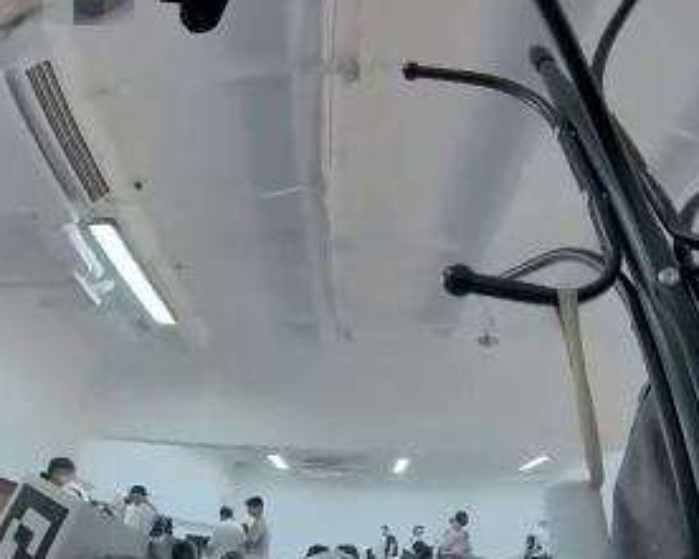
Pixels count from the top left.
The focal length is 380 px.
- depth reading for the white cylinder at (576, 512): 0.14 m.
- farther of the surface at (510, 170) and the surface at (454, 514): The surface at (454, 514).
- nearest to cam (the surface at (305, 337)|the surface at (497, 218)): The surface at (497, 218).
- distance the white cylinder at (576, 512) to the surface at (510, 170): 2.86 m.
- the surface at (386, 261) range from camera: 3.44 m.
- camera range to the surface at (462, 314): 3.95 m.
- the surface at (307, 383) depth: 4.00 m.
